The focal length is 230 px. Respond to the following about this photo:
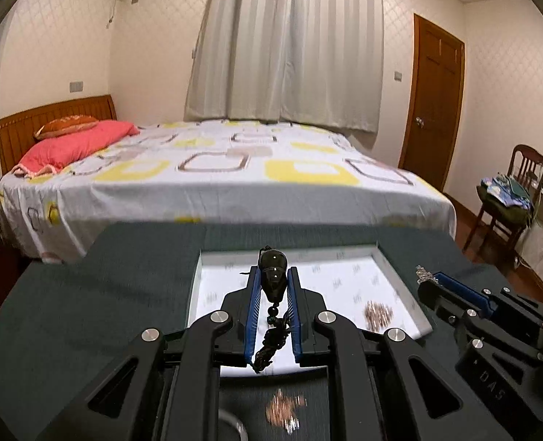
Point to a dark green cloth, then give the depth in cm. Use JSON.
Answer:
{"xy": [92, 293], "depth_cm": 26.9}

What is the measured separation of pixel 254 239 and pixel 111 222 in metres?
0.42

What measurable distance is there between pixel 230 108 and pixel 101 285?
1675 mm

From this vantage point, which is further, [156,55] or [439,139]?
[439,139]

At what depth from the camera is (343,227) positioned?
537 millimetres

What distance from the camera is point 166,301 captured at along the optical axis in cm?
29.1

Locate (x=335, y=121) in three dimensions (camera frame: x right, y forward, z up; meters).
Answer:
(0.537, 1.700, 0.830)

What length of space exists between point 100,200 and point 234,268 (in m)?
0.48

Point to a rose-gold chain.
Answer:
(378, 313)

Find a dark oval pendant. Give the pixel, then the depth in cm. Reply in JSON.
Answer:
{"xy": [273, 275], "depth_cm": 11.8}

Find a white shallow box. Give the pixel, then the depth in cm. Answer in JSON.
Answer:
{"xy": [395, 275], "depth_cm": 33.5}

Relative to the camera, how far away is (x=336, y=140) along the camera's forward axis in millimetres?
1303

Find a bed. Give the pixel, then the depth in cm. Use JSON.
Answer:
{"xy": [219, 173], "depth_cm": 59.3}

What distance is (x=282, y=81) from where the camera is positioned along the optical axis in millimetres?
1557

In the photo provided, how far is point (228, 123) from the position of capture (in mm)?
1543

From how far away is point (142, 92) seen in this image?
5.086 feet

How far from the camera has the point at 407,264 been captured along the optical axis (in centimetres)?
40.4

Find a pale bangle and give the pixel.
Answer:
[238, 428]

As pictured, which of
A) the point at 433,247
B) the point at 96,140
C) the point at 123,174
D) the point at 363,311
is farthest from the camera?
the point at 96,140

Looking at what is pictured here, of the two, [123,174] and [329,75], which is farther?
[329,75]

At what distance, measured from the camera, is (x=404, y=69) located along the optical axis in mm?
1502

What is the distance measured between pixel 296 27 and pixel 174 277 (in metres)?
1.94

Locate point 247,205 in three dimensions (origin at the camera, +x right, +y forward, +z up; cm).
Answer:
(-5.8, 53.9, 3.5)
